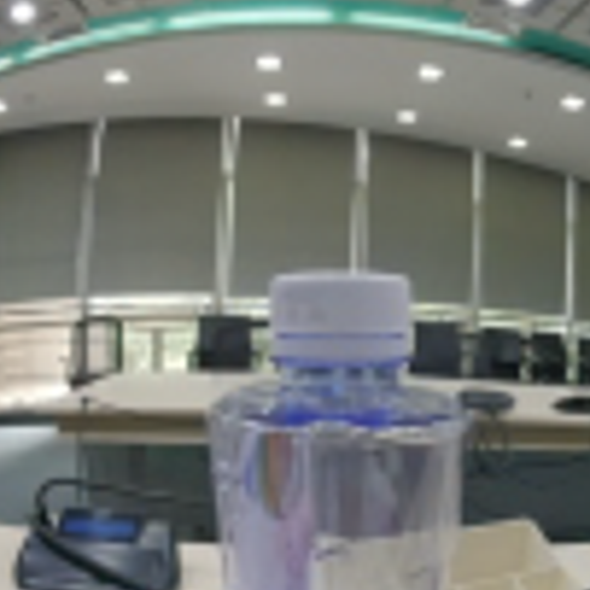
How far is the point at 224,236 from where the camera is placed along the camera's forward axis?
5127 millimetres

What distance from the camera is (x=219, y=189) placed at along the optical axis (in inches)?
201.77

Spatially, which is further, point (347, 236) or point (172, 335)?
point (347, 236)

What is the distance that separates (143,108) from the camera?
4685mm

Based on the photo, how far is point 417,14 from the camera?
3.154 m

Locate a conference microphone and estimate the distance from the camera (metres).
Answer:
[96,546], 0.502 metres

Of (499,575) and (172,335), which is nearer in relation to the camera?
(499,575)

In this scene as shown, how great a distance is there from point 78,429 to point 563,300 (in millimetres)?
5803

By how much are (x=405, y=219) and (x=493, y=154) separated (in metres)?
1.449

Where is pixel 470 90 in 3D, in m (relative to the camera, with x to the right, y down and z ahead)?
(1.413, -1.852, 3.969)

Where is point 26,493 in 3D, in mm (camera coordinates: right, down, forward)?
(-1611, 1046, 2533)

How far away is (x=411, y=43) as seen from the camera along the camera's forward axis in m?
3.314

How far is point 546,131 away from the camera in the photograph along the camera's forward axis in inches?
178.40

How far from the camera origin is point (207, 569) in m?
0.539

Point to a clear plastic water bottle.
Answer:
(335, 575)

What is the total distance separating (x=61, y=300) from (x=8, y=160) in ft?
5.684

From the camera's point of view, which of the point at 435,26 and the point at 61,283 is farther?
the point at 61,283

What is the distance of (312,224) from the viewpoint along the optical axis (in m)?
5.282

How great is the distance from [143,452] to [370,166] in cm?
431.4
